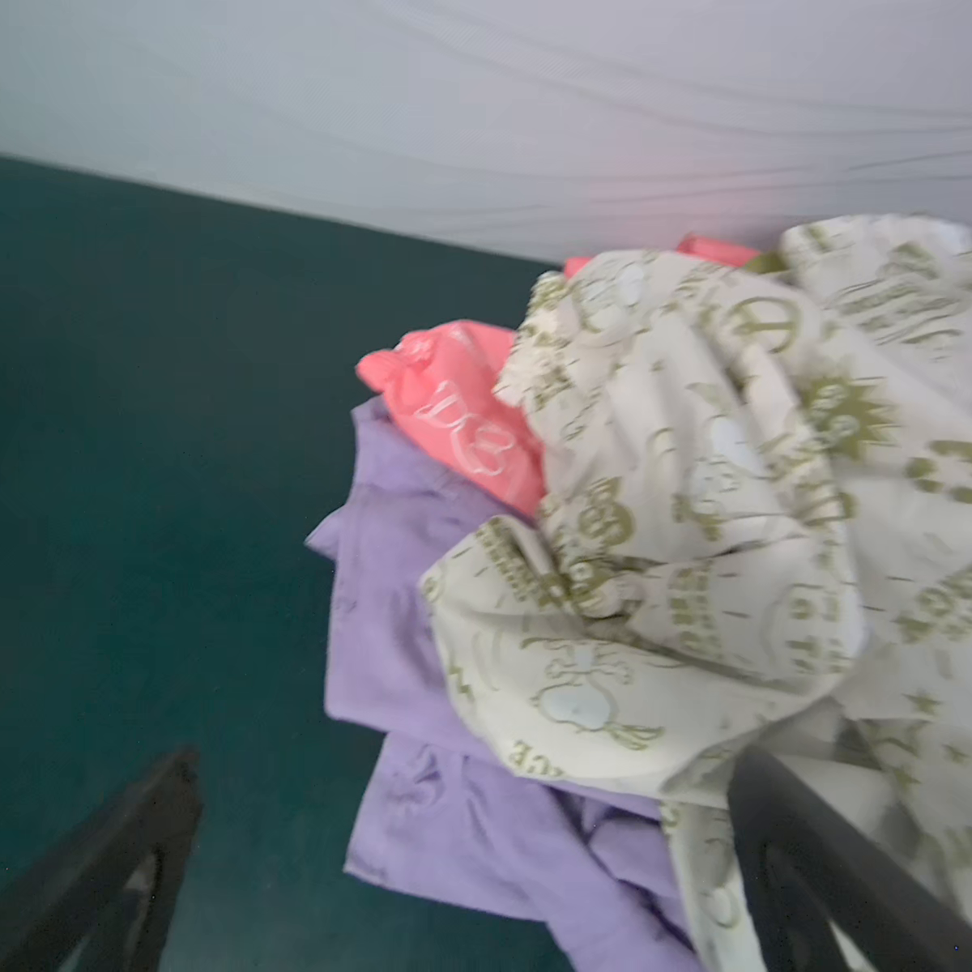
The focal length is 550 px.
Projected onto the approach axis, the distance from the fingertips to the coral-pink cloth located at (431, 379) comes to 12.1 inches.
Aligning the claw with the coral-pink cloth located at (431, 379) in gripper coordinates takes 0.1 inches to the left and 1.2 inches down.
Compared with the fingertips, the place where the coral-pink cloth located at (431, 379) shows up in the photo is higher.
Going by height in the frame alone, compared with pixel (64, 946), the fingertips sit higher.
